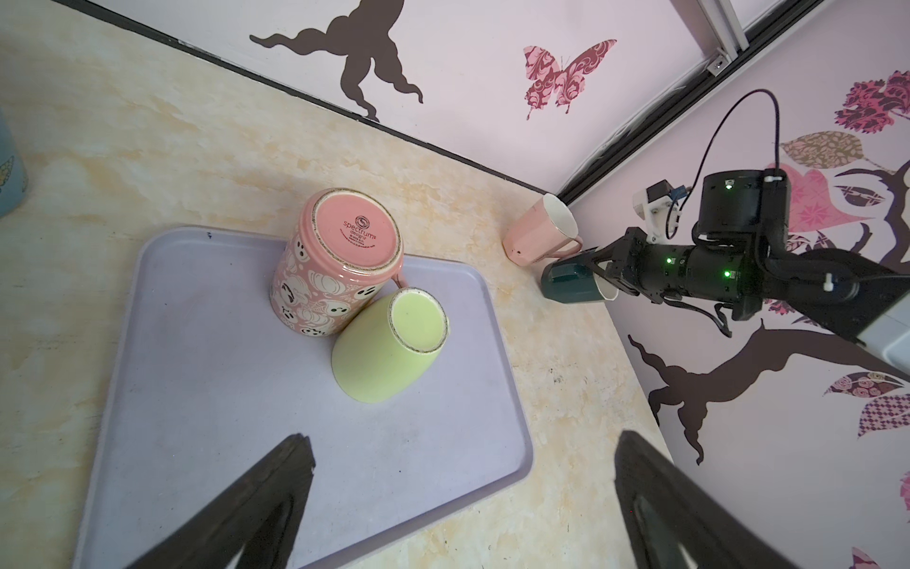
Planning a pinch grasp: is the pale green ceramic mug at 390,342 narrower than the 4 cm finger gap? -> No
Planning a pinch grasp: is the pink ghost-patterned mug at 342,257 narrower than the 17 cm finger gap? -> Yes
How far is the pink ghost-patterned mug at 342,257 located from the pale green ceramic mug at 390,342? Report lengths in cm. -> 7.1 cm
